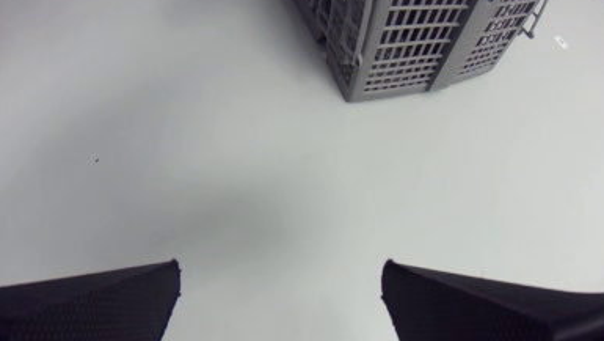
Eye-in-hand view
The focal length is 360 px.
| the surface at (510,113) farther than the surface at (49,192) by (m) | 0.04 |
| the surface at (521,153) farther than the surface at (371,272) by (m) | 0.04 |
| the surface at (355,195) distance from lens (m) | 0.23 |
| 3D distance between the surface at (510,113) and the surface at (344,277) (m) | 0.19 |
